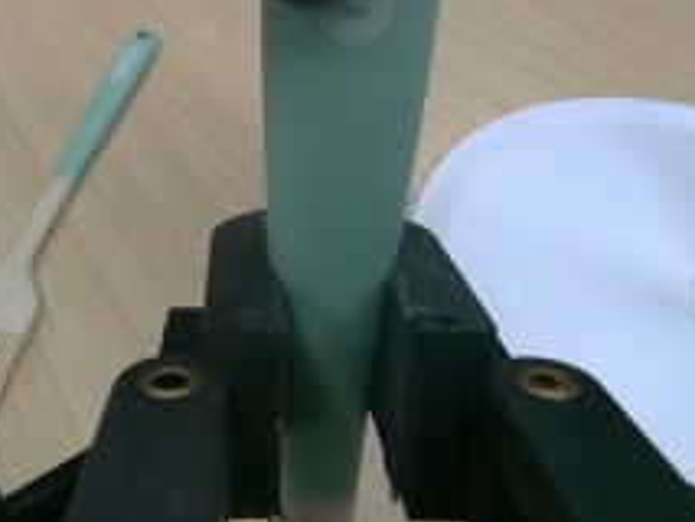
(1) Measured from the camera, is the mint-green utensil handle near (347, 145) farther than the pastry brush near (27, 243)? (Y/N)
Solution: N
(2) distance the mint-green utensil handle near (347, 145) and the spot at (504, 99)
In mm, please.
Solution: Roughly 267 millimetres.
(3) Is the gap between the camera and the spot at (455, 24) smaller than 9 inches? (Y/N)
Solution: N
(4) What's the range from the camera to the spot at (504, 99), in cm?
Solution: Depth: 32.1 centimetres.
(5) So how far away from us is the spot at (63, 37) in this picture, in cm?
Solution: Somewhere near 31.4 centimetres.
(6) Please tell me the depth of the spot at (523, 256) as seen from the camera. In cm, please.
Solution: The spot at (523, 256) sits about 24.8 centimetres away.
